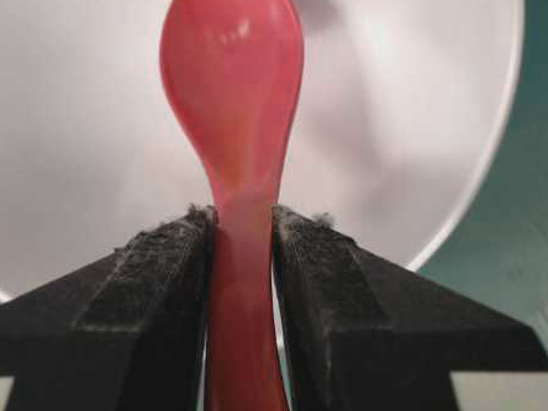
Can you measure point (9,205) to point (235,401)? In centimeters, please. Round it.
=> 10 centimeters.
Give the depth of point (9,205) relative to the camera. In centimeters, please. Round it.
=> 21 centimeters.
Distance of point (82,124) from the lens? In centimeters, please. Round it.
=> 23 centimeters.
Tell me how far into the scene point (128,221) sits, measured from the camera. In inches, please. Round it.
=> 9 inches.
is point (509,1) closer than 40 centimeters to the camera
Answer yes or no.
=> Yes.
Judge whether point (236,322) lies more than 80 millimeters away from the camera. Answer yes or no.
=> Yes.
